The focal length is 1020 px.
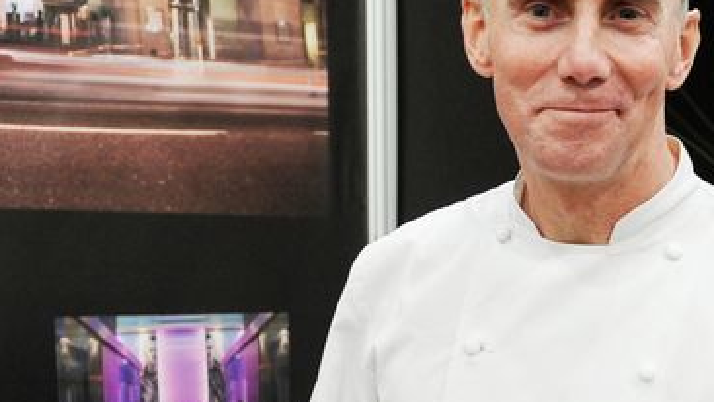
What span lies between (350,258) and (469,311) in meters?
0.69

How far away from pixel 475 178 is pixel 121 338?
0.72 metres

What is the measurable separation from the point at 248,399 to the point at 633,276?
86 centimetres

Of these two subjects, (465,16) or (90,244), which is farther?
(90,244)

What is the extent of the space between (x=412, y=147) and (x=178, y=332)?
0.55 metres

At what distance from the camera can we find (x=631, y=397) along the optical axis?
1.07 meters

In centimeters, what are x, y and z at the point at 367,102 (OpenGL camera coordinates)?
(2, 18, -187)

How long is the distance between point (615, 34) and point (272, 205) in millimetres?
864

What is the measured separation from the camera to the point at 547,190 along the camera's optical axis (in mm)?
1161

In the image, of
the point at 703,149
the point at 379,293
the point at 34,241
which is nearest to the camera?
the point at 379,293

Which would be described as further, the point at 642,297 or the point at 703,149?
the point at 703,149

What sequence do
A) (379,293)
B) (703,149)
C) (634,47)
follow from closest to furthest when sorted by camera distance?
(634,47), (379,293), (703,149)

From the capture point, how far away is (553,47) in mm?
1062

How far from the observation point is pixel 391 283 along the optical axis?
1269 mm

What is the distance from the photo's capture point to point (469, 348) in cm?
117

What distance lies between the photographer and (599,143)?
1062 mm

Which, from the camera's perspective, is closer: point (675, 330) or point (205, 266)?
point (675, 330)

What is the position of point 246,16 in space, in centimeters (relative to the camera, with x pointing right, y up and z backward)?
(-19, 31, -177)

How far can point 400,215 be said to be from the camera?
6.28 feet

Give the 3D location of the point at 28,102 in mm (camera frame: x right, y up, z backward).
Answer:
(-504, 151, -1601)

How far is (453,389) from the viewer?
1163 millimetres

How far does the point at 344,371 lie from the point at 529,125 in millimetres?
411

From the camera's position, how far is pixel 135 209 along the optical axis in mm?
1677
